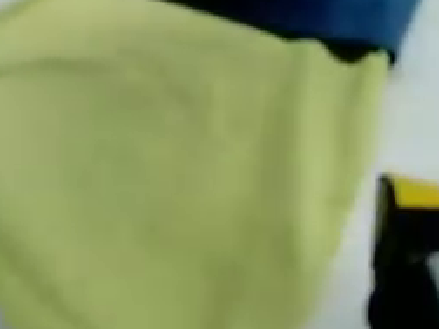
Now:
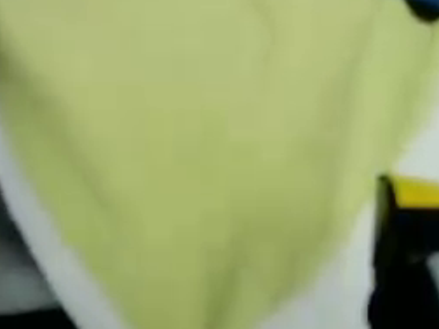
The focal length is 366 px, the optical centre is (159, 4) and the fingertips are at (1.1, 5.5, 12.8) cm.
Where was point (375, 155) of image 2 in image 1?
[324, 209]
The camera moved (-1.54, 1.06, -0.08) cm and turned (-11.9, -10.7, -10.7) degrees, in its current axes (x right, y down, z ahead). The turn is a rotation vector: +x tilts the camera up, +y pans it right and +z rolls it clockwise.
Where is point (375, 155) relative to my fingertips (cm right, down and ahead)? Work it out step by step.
Same point in image 1: (324, 209)
Lens distortion: too large to triangulate
Depth by eye ≈ 14.4 cm
Right of the camera ≈ 10.4 cm
Down from the camera ≈ 7.4 cm
Offset = (right, down, depth) - fingertips = (10.4, 7.4, 14.4) - (1.1, 5.5, 12.8) = (9.3, 1.9, 1.6) cm
If I closed now, would that point be between the fingertips? no
